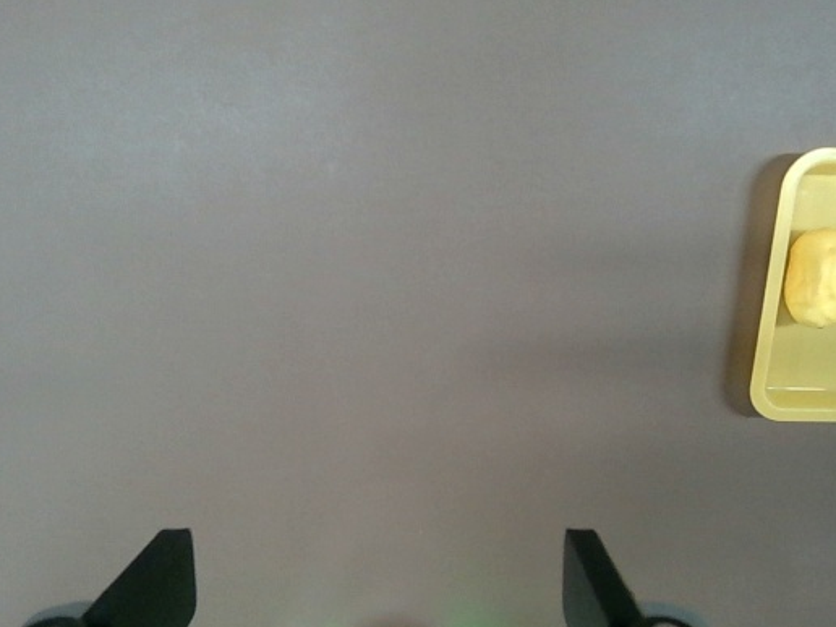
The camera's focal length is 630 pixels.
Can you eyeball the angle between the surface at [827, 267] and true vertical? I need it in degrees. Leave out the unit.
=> 78
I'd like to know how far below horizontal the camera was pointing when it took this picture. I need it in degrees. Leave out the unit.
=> 78
